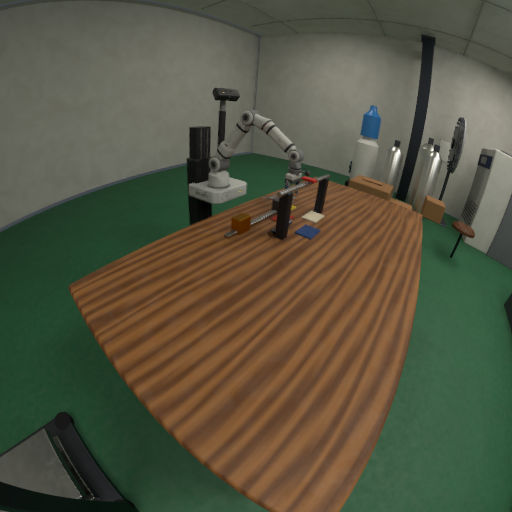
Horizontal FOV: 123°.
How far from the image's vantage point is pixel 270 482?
12.02 inches

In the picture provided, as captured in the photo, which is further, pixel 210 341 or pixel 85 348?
pixel 85 348

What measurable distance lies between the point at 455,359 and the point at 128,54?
676.0 centimetres

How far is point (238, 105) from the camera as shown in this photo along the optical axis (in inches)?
244.66

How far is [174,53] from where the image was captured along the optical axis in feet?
12.637

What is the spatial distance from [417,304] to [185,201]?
10.895ft

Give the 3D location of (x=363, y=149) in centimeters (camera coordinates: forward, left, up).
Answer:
(404.1, -212.3, 210.3)

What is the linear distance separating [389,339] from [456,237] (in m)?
4.399

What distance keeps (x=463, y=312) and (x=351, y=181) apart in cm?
238.2

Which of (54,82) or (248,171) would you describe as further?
(248,171)

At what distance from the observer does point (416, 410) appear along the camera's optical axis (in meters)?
1.043

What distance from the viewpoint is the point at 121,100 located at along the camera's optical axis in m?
3.596

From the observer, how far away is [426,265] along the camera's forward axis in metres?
2.461

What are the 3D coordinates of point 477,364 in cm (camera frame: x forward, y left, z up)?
(124.1, -188.9, -92.6)

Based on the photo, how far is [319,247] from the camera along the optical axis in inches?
40.47

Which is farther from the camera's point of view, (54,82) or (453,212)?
(453,212)

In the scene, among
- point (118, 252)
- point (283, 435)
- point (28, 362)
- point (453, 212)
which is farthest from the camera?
point (453, 212)

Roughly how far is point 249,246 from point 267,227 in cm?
20.2

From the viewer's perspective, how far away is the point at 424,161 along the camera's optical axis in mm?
3209

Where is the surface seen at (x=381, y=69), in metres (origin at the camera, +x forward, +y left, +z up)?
(3.971, -3.074, 4.569)

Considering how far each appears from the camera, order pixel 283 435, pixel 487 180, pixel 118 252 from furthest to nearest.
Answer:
pixel 487 180, pixel 118 252, pixel 283 435

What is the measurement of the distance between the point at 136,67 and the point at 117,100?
85.1 centimetres

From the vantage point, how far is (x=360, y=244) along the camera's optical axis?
1084mm
